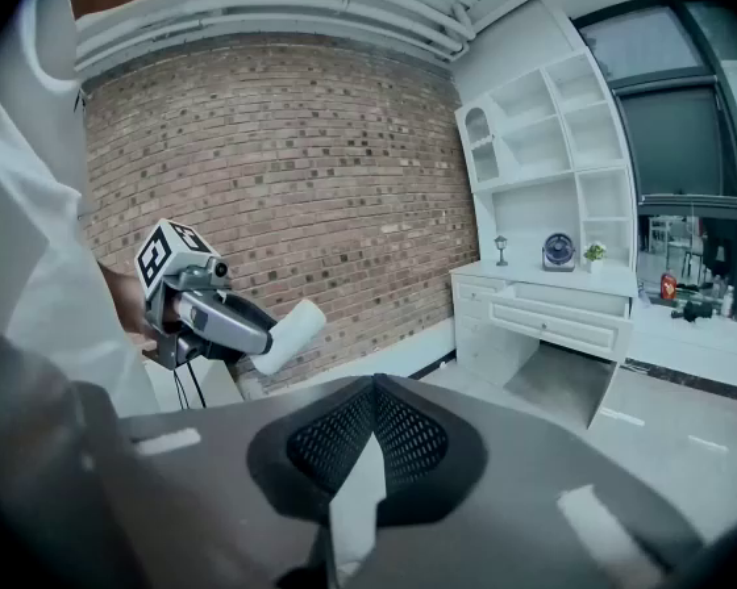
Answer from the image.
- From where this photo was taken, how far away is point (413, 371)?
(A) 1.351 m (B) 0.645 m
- A
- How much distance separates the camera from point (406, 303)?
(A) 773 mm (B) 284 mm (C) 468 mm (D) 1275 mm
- D
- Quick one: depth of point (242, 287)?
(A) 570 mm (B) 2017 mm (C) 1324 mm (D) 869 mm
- D
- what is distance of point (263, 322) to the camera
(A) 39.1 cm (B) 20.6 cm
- B
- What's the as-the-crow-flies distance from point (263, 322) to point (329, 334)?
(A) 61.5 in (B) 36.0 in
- B
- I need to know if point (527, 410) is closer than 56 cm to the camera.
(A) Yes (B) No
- B
